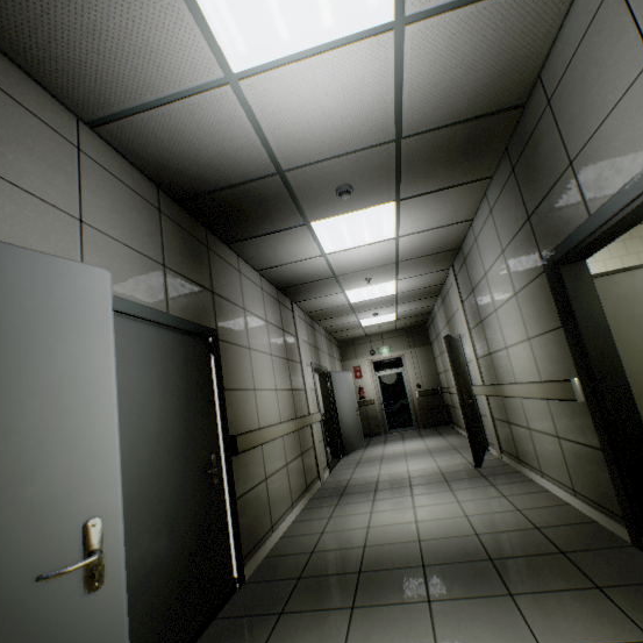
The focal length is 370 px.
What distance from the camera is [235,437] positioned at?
11.3ft

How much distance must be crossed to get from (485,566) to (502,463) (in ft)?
11.1

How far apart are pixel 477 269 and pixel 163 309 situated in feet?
13.6

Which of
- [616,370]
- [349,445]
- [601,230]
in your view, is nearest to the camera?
[601,230]

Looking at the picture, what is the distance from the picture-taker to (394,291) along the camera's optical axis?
300 inches

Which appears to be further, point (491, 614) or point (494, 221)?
point (494, 221)

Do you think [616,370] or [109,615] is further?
[616,370]

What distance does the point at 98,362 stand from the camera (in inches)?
57.6

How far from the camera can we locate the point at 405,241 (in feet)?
16.8

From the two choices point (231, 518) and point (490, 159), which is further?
point (490, 159)

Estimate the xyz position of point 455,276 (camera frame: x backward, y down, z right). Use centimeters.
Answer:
(-655, -80, 235)

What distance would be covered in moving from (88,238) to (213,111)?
1133mm

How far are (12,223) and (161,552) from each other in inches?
77.8

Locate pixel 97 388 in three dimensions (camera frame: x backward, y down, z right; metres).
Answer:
(-1.43, 0.26, -0.87)

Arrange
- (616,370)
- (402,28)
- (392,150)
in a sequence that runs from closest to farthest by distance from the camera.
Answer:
1. (402,28)
2. (616,370)
3. (392,150)

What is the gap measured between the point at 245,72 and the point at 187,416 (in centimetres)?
235

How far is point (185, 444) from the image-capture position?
271cm

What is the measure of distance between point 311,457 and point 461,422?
16.1 ft

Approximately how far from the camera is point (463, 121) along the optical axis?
2.96 m

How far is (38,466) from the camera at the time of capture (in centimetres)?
120

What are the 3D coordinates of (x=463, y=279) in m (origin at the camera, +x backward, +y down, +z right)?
(-6.06, -0.68, 2.30)

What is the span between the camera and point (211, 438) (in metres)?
3.09

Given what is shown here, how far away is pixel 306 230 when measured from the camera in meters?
4.31
